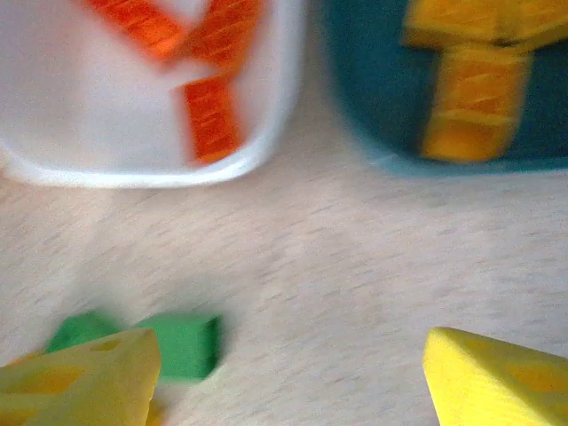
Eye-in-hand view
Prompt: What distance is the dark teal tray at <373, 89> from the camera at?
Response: 21.2 centimetres.

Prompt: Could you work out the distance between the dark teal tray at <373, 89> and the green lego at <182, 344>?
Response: 18.4 centimetres.

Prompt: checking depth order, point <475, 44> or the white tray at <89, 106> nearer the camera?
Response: Point <475, 44>.

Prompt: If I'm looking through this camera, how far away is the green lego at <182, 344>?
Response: 18.5 centimetres.

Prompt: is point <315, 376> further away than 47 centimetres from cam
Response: No.

